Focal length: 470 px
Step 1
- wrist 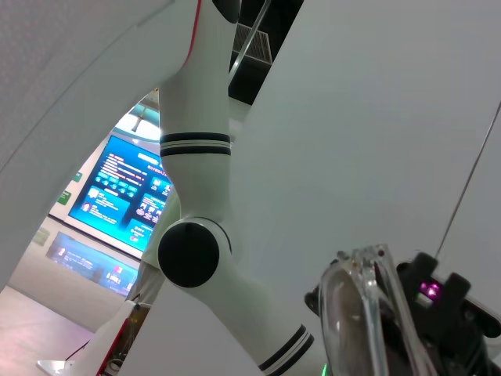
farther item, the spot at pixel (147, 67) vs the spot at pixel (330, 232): The spot at pixel (330, 232).
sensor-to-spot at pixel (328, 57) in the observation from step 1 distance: 816 millimeters.
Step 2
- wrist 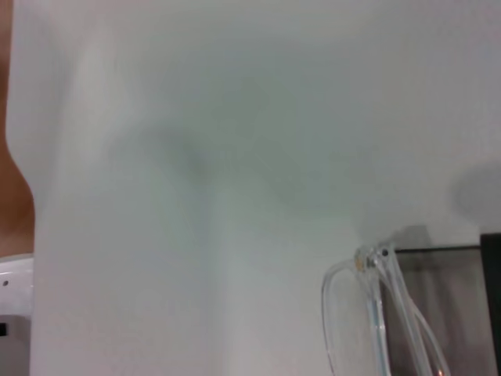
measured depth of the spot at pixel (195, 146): 303 millimeters.
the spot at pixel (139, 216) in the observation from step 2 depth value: 299 millimeters.
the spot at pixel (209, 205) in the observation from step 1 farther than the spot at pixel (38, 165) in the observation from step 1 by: 184 millimeters.
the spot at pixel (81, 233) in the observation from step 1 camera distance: 4163 millimeters.
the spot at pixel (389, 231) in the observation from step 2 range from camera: 277 millimeters.
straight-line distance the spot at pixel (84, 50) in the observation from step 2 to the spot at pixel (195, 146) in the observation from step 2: 106 millimeters.
